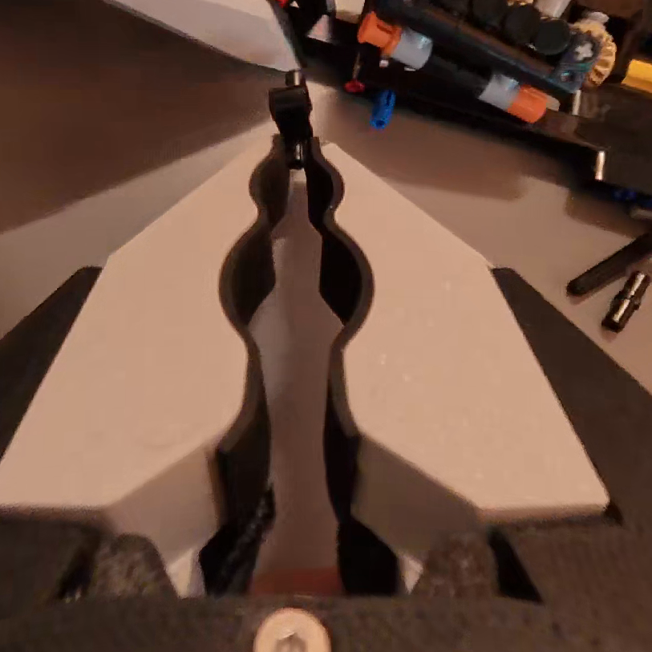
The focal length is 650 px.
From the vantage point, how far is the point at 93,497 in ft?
0.22

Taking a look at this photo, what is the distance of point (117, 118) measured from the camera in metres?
0.15

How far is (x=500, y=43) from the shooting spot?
13.2cm

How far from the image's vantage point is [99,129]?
0.15 metres

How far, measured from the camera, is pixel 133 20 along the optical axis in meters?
0.15

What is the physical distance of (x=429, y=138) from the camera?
0.16 meters

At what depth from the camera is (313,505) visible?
0.15m

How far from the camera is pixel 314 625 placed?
57 millimetres

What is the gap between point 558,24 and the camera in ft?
0.43
